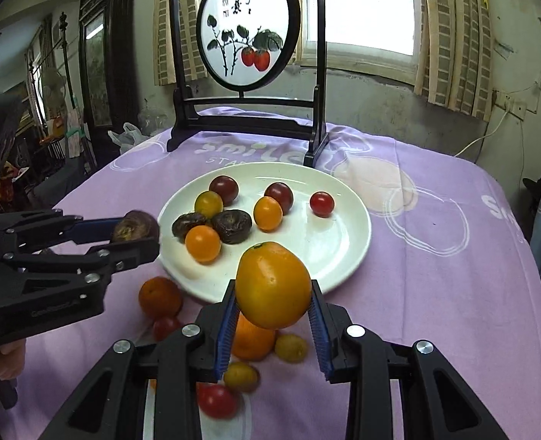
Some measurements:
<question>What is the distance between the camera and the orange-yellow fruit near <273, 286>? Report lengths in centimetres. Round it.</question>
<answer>About 9 centimetres from the camera.</answer>
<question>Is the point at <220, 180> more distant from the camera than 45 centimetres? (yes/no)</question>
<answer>no</answer>
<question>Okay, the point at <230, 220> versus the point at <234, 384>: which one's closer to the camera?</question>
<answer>The point at <234, 384>, by the look of it.</answer>
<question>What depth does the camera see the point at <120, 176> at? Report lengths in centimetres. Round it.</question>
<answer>Its depth is about 42 centimetres.</answer>
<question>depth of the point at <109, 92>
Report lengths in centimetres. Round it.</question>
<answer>Roughly 108 centimetres.</answer>
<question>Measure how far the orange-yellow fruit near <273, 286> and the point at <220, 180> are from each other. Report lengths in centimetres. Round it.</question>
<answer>24 centimetres</answer>
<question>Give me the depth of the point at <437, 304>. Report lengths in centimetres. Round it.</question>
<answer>I'd estimate 19 centimetres.</answer>
